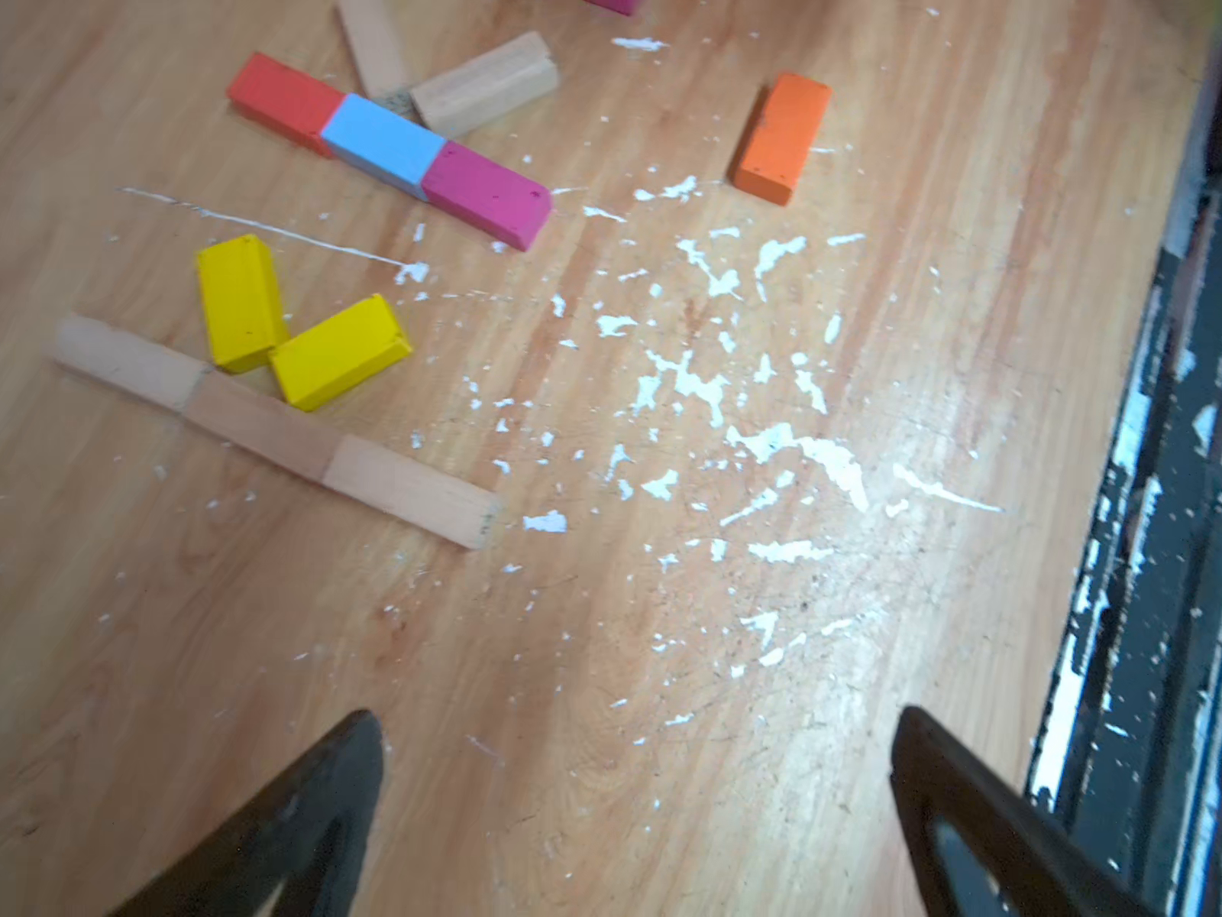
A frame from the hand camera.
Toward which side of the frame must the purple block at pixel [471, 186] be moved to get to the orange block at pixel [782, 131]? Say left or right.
right

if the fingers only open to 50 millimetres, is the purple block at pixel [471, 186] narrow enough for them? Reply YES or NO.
YES.

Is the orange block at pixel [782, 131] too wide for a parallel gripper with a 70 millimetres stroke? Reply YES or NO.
NO.

